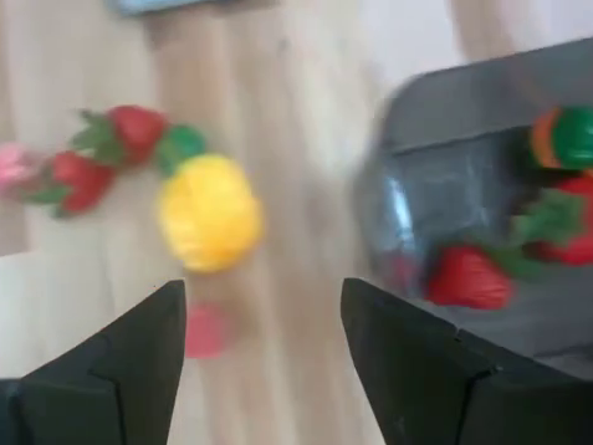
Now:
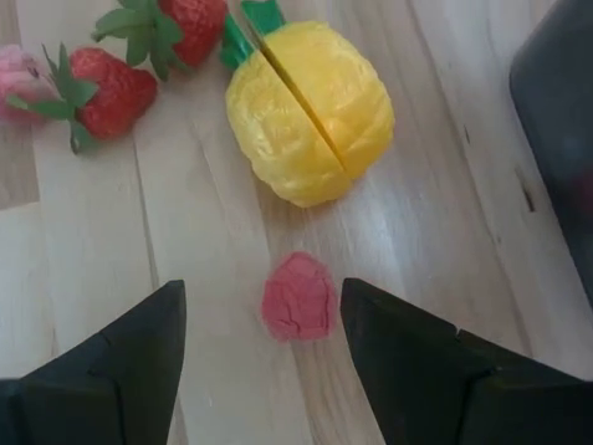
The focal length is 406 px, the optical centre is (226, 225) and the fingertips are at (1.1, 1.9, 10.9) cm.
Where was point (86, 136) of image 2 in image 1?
[62, 208]
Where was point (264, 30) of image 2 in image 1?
[186, 155]
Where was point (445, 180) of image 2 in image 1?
[306, 251]
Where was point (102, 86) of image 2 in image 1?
[75, 181]
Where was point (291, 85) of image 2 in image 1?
[196, 205]
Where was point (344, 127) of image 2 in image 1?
[226, 235]
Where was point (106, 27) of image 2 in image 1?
[79, 144]
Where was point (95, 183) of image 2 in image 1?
[69, 241]
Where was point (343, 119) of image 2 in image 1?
[226, 230]
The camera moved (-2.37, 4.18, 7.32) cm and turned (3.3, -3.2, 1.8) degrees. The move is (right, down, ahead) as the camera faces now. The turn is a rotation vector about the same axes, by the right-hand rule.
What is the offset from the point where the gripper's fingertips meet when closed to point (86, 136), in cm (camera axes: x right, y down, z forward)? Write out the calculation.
In image 1: (62, 208)
Lens distortion: small
Without the rotation = (62, 208) rotated by (-3.3, 3.2, -1.8) degrees = (88, 236)
Disparity in y = 236 - 136 = 100 px
Pixels from centre = 236 - 225 = 11 px
Depth = (focal length * move down - pixels from centre * move ahead) / disparity = (406 * 4.18 - 11 * 7.32) / 100 = (1697.08 - 80.52) / 100 = 1616.56 / 100 = 16.2 cm
Right of the camera = (x - centre x) * depth / focal length = (86 - 226) * 16.2 / 406 = -5.6 cm
Down from the camera = (y - centre y) * depth / focal length = (136 - 225) * 16.2 / 406 = -3.6 cm
Offset = (right, down, depth) - fingertips = (-5.6, -3.6, 16.2) - (1.1, 1.9, 10.9) = (-6.7, -5.5, 5.3) cm
Is that point where the fingertips would close? no
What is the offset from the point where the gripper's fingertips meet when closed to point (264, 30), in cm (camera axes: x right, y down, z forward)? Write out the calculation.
In image 1: (186, 155)
Lens distortion: small
Without the rotation = (186, 155) rotated by (-3.3, 3.2, -1.8) degrees = (207, 180)
Disparity in y = 180 - 30 = 150 px
Pixels from centre = 180 - 225 = -45 px
Depth = (focal length * move down - pixels from centre * move ahead) / disparity = (406 * 4.18 - (-45) * 7.32) / 150 = (1697.08 - (-329.4)) / 150 = 2026.48 / 150 = 13.5 cm
Right of the camera = (x - centre x) * depth / focal length = (264 - 226) * 13.5 / 406 = 1.3 cm
Down from the camera = (y - centre y) * depth / focal length = (30 - 225) * 13.5 / 406 = -6.5 cm
Offset = (right, down, depth) - fingertips = (1.3, -6.5, 13.5) - (1.1, 1.9, 10.9) = (0.2, -8.4, 2.6) cm
Is that point where the fingertips would close? no
